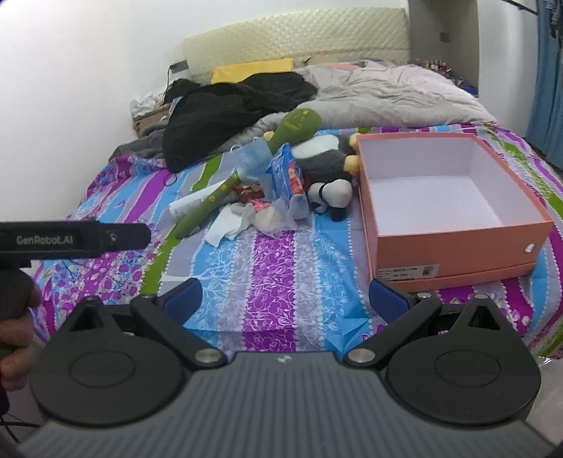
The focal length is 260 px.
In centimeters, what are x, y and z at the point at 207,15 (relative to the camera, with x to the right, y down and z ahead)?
(-64.2, -166.0, 160.2)

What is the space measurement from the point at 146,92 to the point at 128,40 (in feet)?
1.698

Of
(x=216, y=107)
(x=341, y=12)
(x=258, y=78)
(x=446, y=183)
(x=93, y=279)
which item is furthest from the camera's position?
(x=341, y=12)

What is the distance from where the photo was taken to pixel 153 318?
0.227 feet

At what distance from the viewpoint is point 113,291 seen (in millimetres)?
441

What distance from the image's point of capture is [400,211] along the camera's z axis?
1.657ft

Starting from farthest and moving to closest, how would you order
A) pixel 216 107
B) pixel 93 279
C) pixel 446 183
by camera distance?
pixel 216 107, pixel 446 183, pixel 93 279

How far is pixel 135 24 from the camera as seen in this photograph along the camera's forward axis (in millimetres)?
1505

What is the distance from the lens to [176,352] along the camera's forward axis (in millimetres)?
57

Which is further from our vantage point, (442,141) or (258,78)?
(258,78)

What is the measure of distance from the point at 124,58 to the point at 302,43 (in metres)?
1.426

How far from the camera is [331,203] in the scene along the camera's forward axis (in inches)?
20.14

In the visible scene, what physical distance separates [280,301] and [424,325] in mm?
337

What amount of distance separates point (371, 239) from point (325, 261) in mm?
94

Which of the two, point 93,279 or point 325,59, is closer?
point 93,279

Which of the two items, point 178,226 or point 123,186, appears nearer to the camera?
point 178,226

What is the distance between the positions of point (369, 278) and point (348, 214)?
17.8cm

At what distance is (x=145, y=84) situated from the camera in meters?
1.793

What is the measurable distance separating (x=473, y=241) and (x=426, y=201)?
9.81 inches

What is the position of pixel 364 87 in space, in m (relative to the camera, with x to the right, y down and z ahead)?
(0.347, -0.574, 1.016)

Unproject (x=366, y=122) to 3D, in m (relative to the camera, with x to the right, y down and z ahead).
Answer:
(0.258, -0.306, 0.775)

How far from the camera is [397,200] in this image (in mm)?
536

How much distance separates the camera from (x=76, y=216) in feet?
2.349
